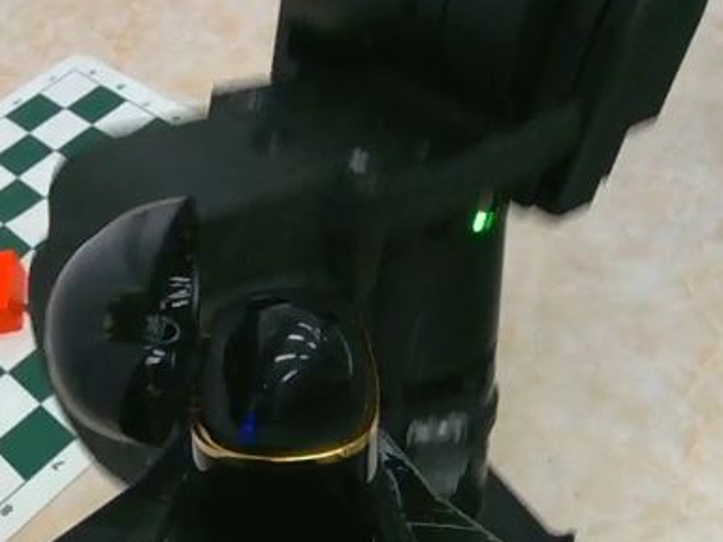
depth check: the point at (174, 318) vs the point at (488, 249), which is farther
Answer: The point at (488, 249).
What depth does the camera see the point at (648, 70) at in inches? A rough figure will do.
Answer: 7 inches.
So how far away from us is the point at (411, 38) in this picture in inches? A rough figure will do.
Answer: 7 inches.
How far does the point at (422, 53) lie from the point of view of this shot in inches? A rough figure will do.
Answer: 7 inches.
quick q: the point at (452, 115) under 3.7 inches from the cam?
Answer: No.
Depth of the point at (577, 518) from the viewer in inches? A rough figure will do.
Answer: 16 inches.
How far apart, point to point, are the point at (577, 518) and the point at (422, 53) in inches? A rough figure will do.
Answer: 12 inches.
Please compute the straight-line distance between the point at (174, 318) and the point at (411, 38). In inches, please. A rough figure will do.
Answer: 4 inches.
